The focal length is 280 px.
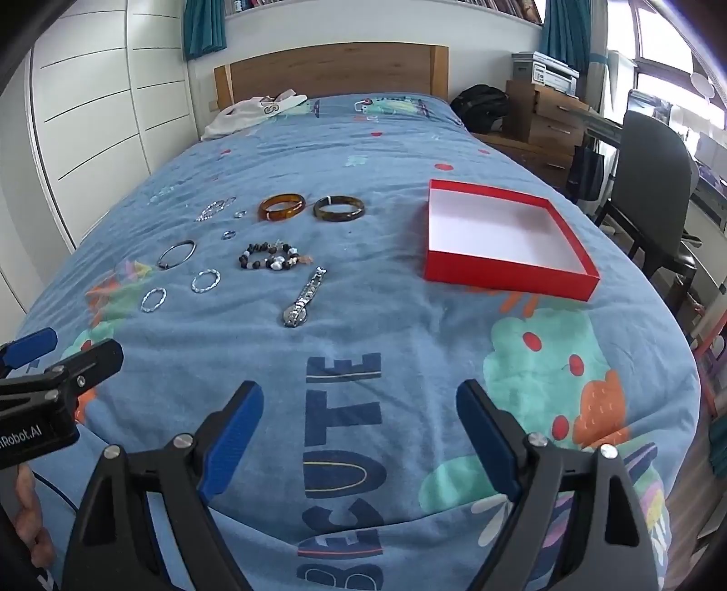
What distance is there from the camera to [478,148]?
2.459 ft

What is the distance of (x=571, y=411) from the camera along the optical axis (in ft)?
0.565

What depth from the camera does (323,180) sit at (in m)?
0.487

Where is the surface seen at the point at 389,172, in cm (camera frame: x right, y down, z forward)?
(6.1, -27.2, 51.9)

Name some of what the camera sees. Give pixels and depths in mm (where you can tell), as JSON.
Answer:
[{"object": "silver watch", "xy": [304, 298], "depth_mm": 273}, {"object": "empty red box", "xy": [504, 237], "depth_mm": 341}, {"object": "grey chair", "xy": [655, 182]}, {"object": "dark bangle", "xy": [339, 208]}, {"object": "amber bangle", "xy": [280, 206]}, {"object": "beaded bracelet", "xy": [270, 255]}]

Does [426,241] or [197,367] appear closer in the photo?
[197,367]

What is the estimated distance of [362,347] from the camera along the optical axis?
0.764ft

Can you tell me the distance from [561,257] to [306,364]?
1.132 feet

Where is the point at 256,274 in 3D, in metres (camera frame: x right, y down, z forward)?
(-0.119, -0.037, 0.307)

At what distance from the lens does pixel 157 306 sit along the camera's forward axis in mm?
281

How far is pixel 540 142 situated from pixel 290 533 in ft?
6.604

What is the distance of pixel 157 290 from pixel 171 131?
1.761 m

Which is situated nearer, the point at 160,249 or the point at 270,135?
the point at 160,249

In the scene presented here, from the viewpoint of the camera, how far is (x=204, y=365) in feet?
0.727

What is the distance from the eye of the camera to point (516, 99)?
1223mm

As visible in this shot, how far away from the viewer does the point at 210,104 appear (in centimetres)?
143.8

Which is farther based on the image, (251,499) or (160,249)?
(160,249)

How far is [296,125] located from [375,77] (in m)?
0.815
